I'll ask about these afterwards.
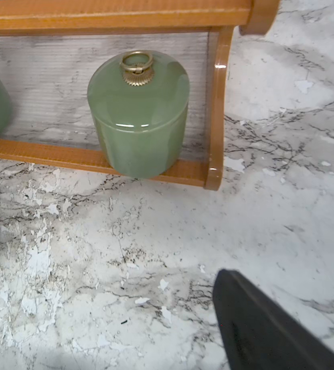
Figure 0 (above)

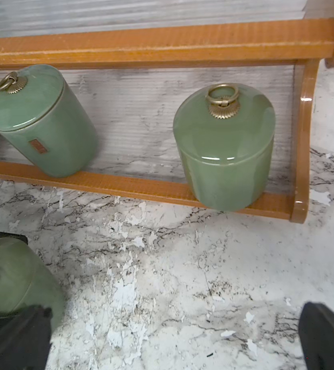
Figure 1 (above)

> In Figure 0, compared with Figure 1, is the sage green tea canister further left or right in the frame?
Left
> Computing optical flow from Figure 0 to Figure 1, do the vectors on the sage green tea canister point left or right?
Right
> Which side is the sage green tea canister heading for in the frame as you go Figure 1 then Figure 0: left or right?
Left
